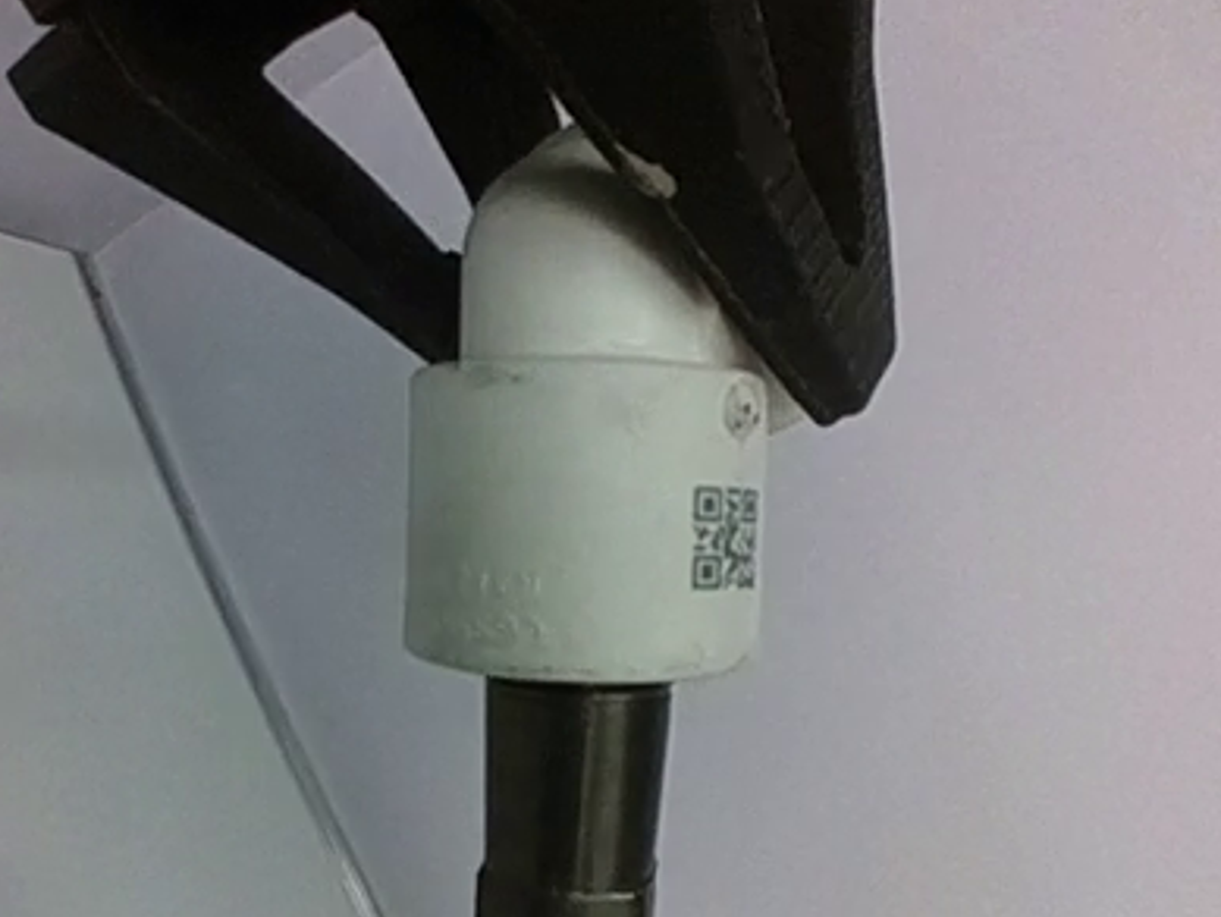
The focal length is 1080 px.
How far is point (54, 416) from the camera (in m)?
0.61
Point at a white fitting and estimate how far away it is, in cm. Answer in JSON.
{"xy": [588, 453], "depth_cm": 9.3}
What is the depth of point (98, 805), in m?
0.50
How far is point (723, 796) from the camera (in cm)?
62.7
